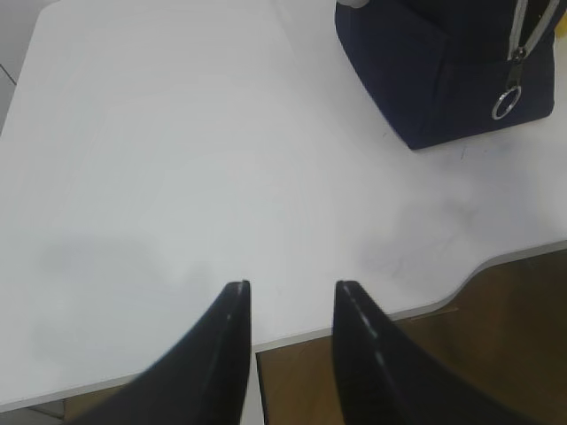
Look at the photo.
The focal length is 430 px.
1. what's the forward distance to the grey zipper at 518,52 from the fingertips along the approach axis
Answer in a sentence.
Moving straight along its axis, the tool tip reaches the level of the grey zipper at 518,52 after 240 millimetres.
2. vertical offset, wrist-cam image, gripper line to the bag at 452,70
Answer in a sentence.
Looking through the wrist camera, the vertical separation between the gripper's forward line and the bag at 452,70 is 48 millimetres up.
3. Looking at the wrist camera feed, what's the up/down separation between the grey zipper at 518,52 and the gripper's pointing line? Answer in a sentence.
Seen from the wrist camera, the grey zipper at 518,52 sits off the gripper axis vertically, at 60 millimetres up.
4. How far in front of the tool tip does the bag at 452,70 sit along the gripper's axis, ignoring sideways offset? Answer in a sentence.
The fingertips would draw even with the bag at 452,70 after a forward move of 239 millimetres.
5. Looking at the gripper, is the grey zipper at 518,52 off to its left or its right? Answer in a sentence.
The lateral correction needed for the grey zipper at 518,52 is to the right.
6. State whether the bag at 452,70 appears left or right of the gripper. Answer in a sentence.
Horizontally, the bag at 452,70 is offset from the gripper to the right.
